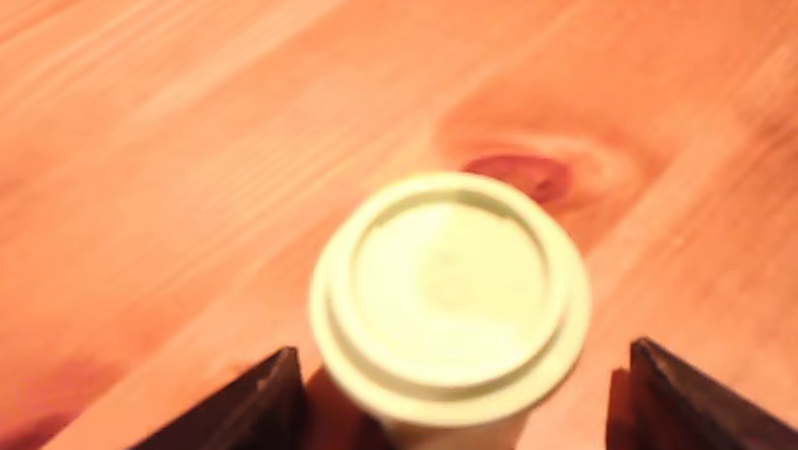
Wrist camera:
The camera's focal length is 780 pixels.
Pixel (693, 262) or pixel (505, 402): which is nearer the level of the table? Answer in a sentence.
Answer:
It's pixel (693, 262).
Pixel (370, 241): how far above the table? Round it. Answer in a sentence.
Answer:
It's 4 cm up.
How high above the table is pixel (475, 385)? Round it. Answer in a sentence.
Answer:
Its height is 4 cm.
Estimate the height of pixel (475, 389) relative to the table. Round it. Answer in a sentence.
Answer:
Its height is 4 cm.
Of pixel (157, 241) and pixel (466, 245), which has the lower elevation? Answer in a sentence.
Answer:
Pixel (157, 241) is lower.
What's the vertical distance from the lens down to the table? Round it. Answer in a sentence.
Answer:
It's 13 cm up.
